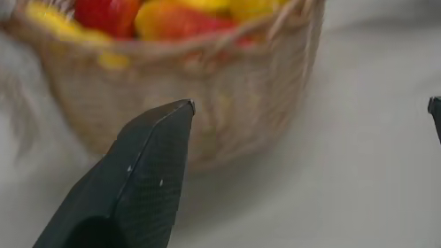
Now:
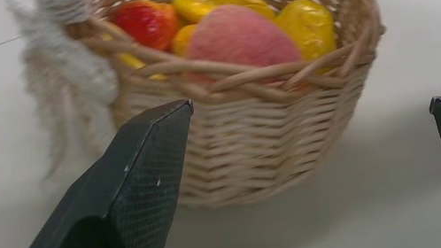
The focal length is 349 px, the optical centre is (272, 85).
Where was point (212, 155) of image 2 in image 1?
hidden
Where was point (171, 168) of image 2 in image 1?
on the gripper
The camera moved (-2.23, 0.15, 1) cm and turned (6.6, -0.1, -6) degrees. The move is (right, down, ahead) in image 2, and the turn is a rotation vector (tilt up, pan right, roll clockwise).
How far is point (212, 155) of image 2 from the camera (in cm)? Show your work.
In image 1: hidden, so can't triangulate
Depth by eye ≈ 17.1 cm
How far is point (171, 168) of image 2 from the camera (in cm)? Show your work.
In image 1: it moves with the camera, so can't triangulate
Depth by eye ≈ 8.2 cm
